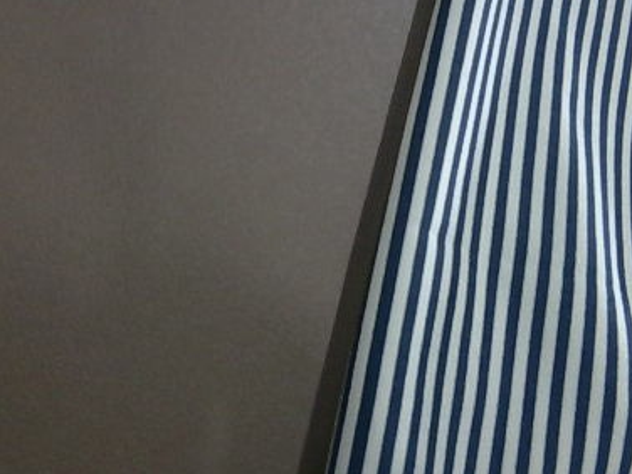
range to the spot at pixel [59, 29]: 16.6 cm
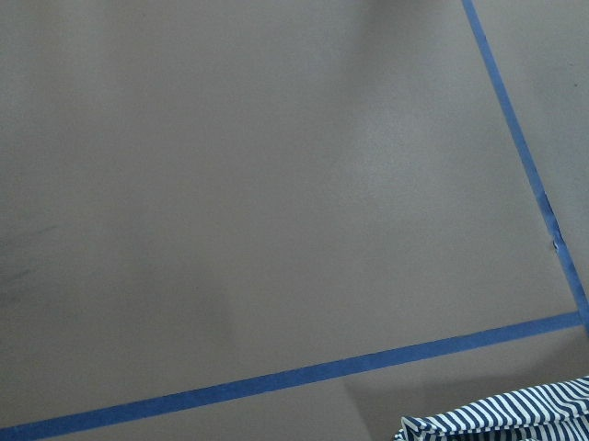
range to the spot at pixel [73, 350]: 25.9 cm
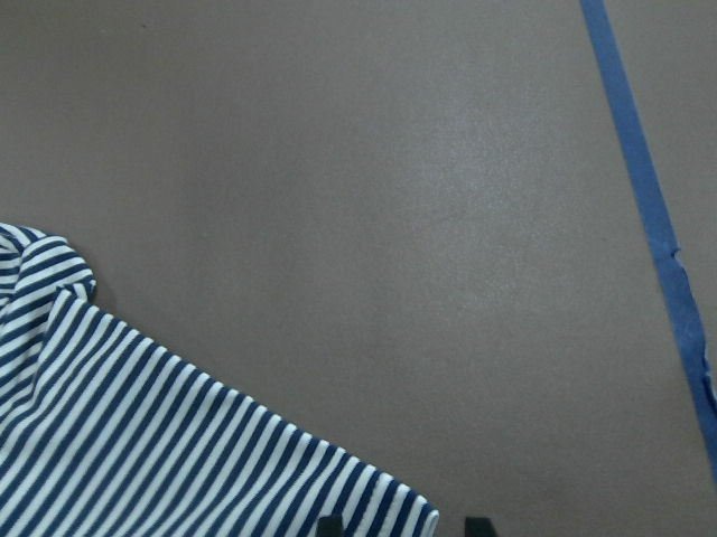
range to the spot at pixel [631, 515]: 15.9 cm
